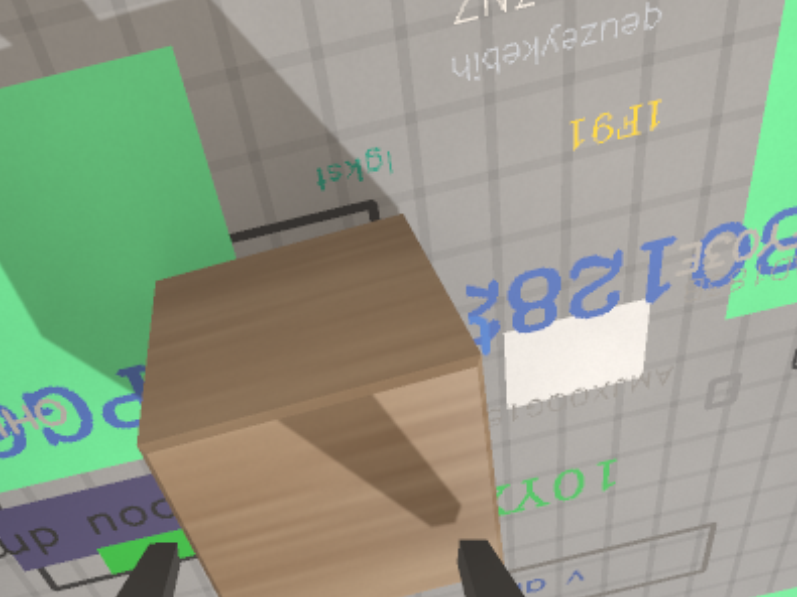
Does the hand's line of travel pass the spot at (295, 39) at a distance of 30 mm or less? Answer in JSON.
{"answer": false}
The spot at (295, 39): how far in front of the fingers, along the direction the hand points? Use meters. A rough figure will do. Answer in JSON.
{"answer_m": 0.04}
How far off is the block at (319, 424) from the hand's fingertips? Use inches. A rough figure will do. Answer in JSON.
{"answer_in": 1}
